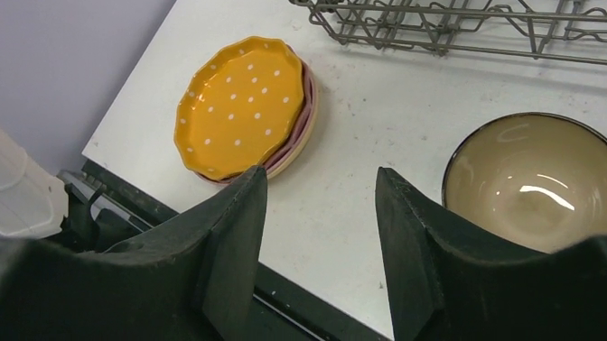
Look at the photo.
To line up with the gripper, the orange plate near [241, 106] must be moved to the right in this image.
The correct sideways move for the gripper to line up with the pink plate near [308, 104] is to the left.
